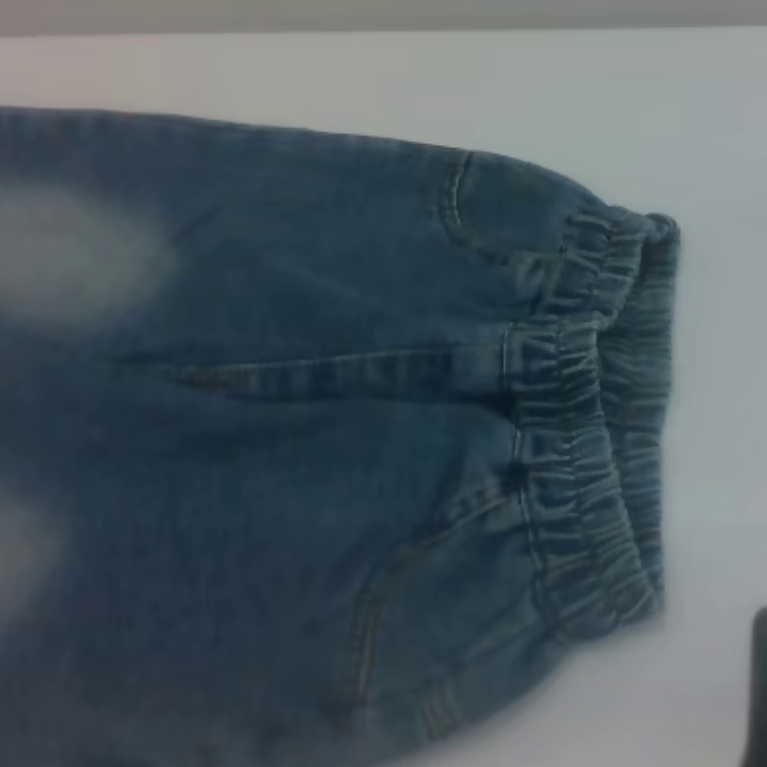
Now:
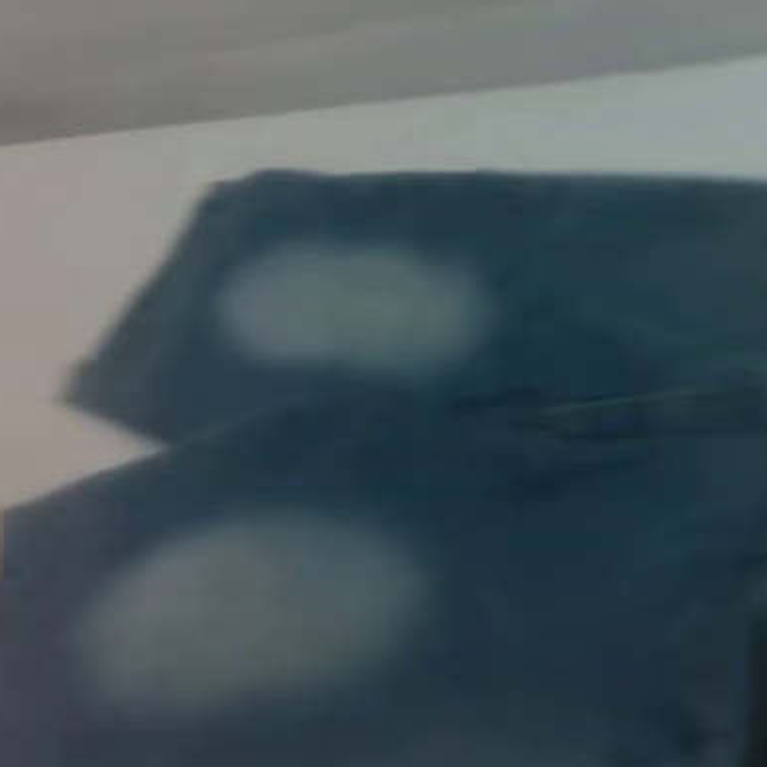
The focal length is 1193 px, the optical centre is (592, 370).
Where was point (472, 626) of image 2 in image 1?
[122, 593]
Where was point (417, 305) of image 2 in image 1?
[90, 253]
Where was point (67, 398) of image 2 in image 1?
out of view
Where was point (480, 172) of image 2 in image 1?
[174, 119]
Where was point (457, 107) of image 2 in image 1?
[154, 49]
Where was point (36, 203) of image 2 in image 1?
out of view
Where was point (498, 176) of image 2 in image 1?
[193, 124]
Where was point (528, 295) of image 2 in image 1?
[215, 251]
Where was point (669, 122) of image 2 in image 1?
[380, 88]
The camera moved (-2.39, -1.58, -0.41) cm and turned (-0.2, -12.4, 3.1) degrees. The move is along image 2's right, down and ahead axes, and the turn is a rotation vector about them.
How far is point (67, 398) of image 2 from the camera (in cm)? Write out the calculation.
Same point in image 1: out of view, so can't triangulate
Estimated depth ≈ 66.9 cm
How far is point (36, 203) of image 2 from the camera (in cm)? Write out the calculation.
Same point in image 1: out of view, so can't triangulate
Estimated depth ≈ 79.5 cm
